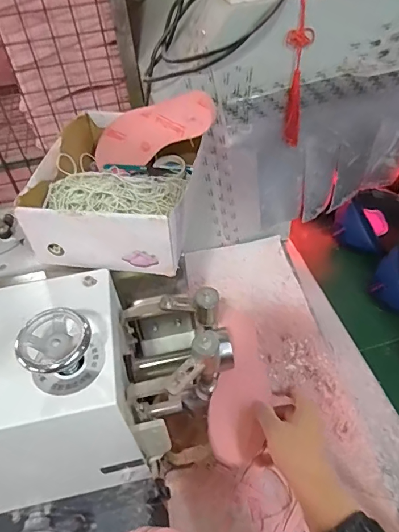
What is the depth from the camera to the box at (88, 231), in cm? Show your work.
Edges: (14, 212), (181, 212)
Real span parallel to the image plane ≈ 21.9 cm
Apparent span = 181 - 14 = 167 px
Focal length ≈ 420 px
Distance from the camera = focal length · real span / apparent span = 420 · 21.9 / 167 = 55.1 cm
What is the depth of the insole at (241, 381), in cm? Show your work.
Edges: (249, 318), (229, 466)
Real span parallel to the image plane ≈ 19.1 cm
Apparent span = √((249 - 229)² + (466 - 318)²) = 149 px
Distance from the camera = focal length · real span / apparent span = 420 · 19.1 / 149 = 53.8 cm
